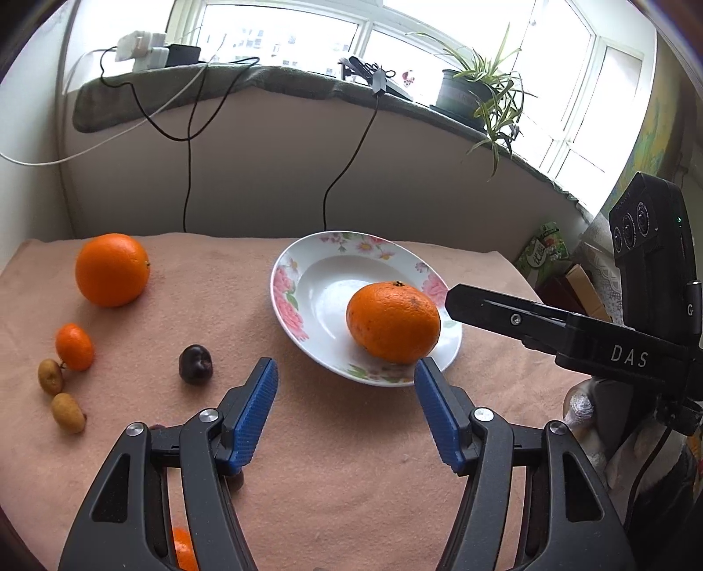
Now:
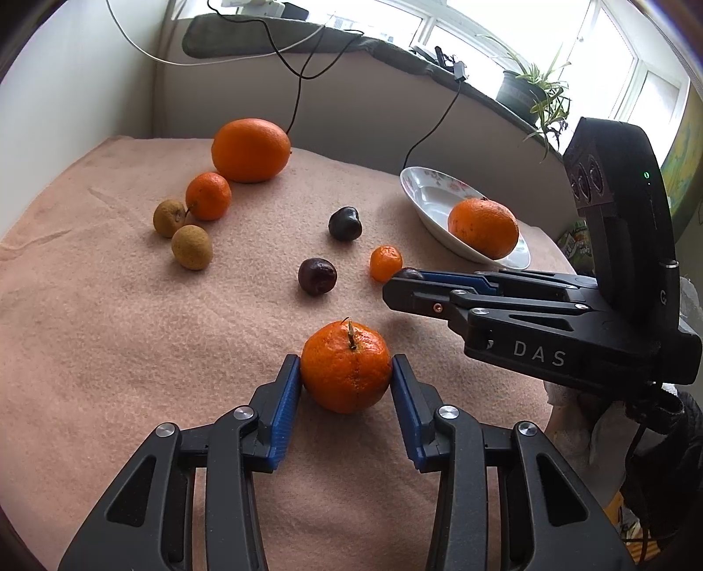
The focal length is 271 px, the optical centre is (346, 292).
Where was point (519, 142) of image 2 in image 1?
[462, 156]
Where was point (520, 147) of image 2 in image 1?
[464, 161]
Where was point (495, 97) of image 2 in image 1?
[434, 103]
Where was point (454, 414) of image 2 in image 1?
on the gripper
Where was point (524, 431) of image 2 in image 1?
on the gripper
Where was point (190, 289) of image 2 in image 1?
[76, 454]
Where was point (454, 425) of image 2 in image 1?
on the gripper
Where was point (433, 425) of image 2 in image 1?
on the gripper
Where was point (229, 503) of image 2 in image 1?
on the gripper
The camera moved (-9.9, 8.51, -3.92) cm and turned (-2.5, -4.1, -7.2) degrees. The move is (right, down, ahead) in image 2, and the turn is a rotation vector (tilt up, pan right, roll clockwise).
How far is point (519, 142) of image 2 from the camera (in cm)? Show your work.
Same point in image 1: (462, 156)
Lens distortion: too large to triangulate
Estimated depth: about 45.7 cm
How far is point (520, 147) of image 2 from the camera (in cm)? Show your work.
Same point in image 1: (464, 161)
Lens distortion: too large to triangulate
Estimated depth: about 46.6 cm
